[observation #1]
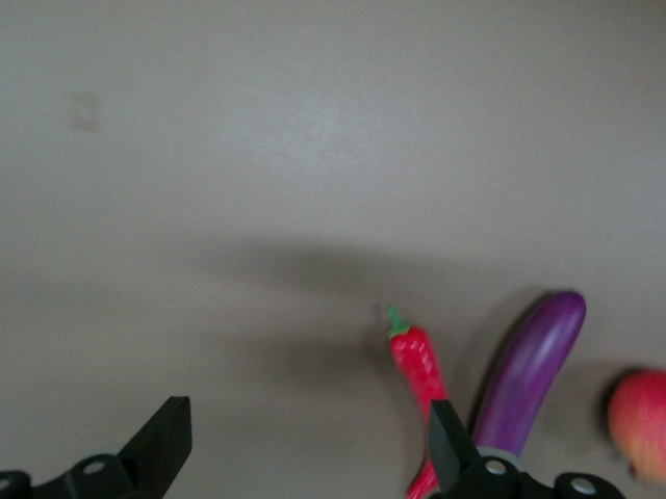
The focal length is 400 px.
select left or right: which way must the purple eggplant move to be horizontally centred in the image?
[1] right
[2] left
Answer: [2]
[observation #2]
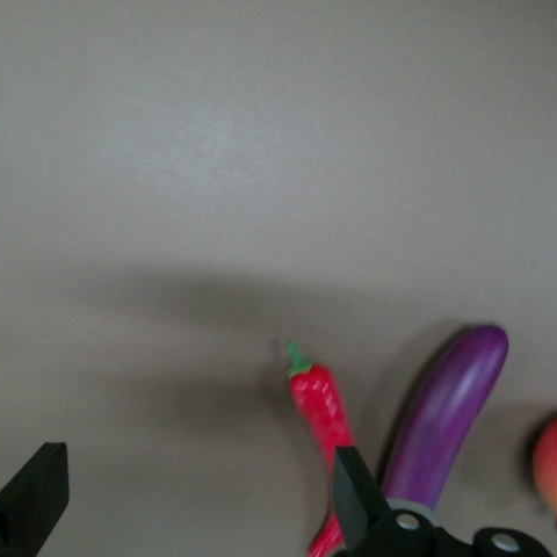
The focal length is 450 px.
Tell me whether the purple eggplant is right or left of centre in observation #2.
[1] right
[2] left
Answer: [1]
